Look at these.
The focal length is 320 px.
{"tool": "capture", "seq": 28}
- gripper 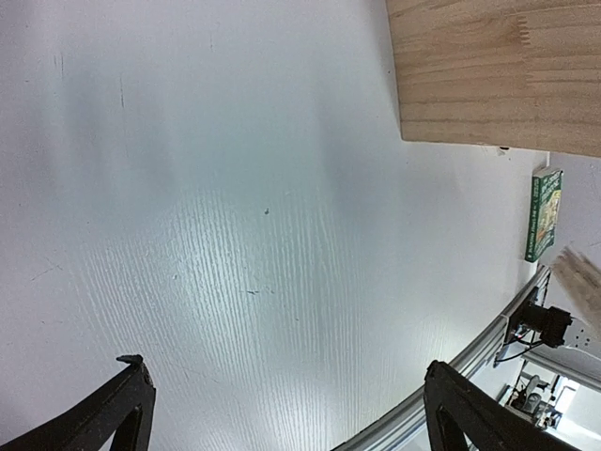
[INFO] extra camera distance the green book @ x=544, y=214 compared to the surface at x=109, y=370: 36.8 cm
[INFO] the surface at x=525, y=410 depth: 318.8 cm
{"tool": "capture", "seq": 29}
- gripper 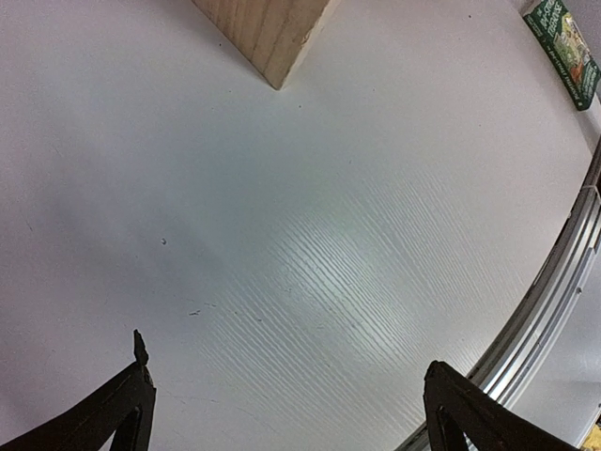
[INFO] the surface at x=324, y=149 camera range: 26.9 cm
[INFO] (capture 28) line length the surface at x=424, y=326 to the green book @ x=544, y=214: 44.5 cm
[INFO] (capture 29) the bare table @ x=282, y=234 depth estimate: 26.0 cm
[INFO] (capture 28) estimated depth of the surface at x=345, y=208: 26.9 cm
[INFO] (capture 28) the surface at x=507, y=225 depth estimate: 48.7 cm
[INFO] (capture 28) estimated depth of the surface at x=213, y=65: 18.9 cm
